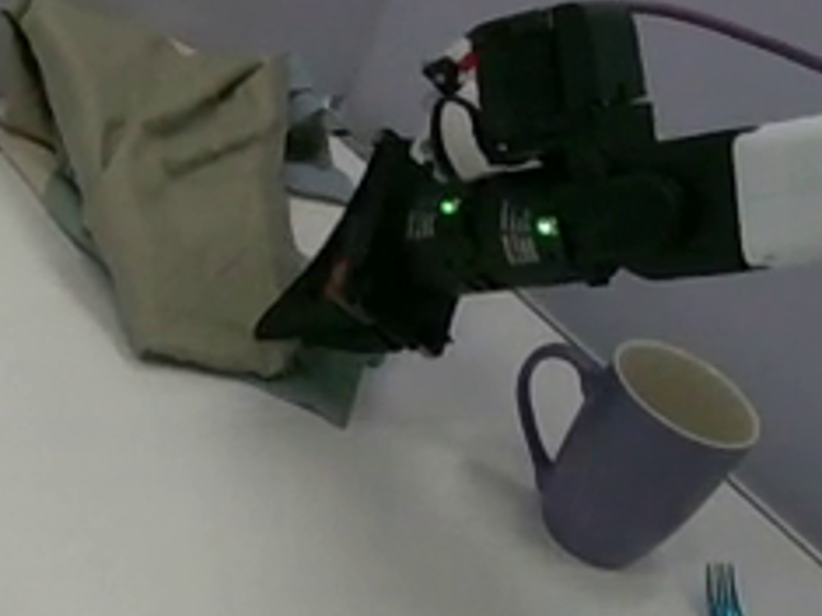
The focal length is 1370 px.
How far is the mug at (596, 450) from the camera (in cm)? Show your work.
True size ≈ 11.0 cm
Edge pixels: (542, 505), (690, 356)
Apparent size = √((690 − 542)² + (505 − 356)²) = 210 px
Distance = focal length × true size ÷ apparent size = 1370 × 11.0 ÷ 210 = 71.8 cm
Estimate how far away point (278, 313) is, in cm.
72.5
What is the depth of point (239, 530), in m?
0.645
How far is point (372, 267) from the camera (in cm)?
67.6
